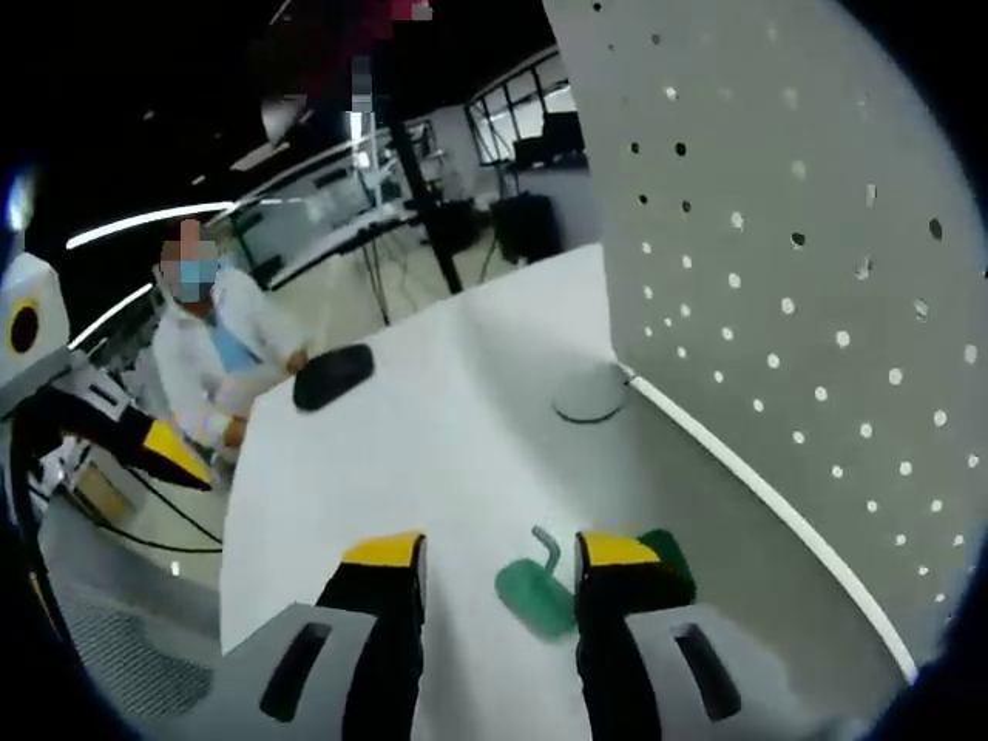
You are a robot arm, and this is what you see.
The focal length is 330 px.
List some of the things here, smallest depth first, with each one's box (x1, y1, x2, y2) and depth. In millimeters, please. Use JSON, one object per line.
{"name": "green plastic object", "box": [638, 530, 696, 602], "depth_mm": 122}
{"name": "green plastic object", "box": [496, 526, 576, 639], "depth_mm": 127}
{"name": "round grey disc", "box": [553, 363, 628, 423], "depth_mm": 218}

